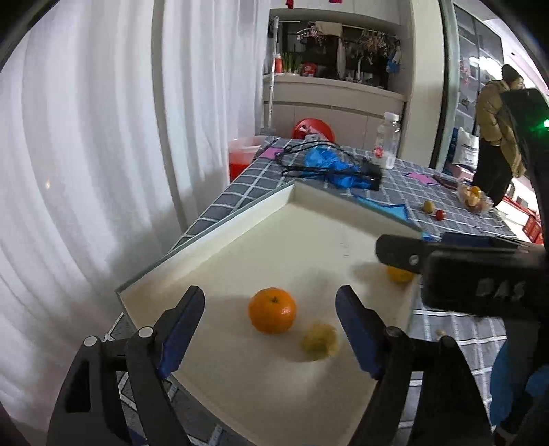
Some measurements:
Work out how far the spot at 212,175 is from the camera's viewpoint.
Somewhere near 90.4 cm.
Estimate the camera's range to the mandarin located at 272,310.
It's 14.1 cm away.
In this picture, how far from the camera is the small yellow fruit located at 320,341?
It's roughly 13.5 cm from the lens.
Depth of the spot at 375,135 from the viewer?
Depth: 144.0 cm.
